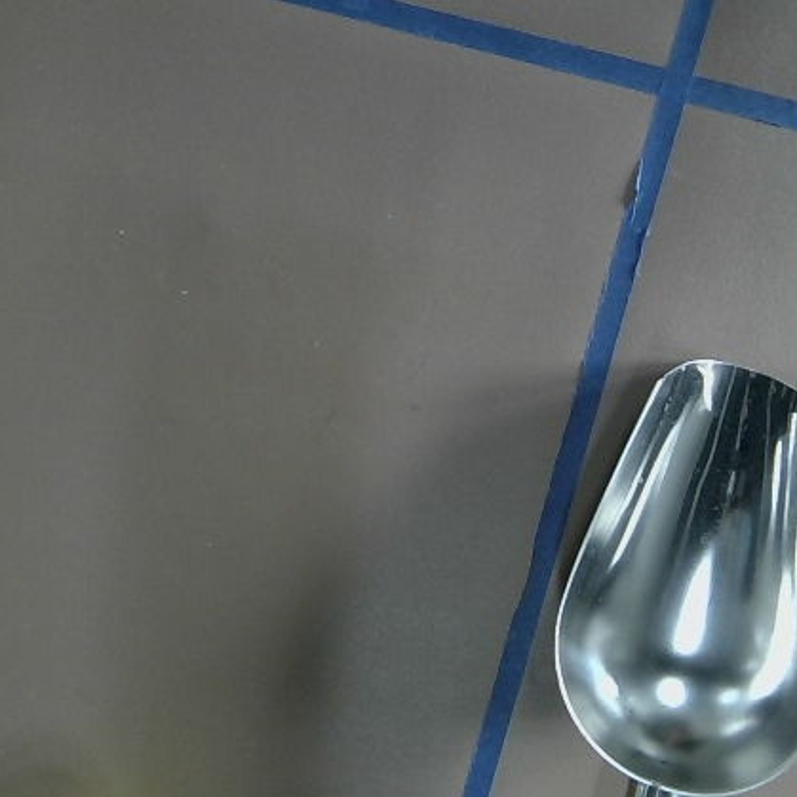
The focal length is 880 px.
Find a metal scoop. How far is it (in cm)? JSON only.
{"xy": [699, 615], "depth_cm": 31.8}
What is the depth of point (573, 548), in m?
0.338
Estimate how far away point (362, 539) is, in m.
0.341
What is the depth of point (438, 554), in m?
0.341
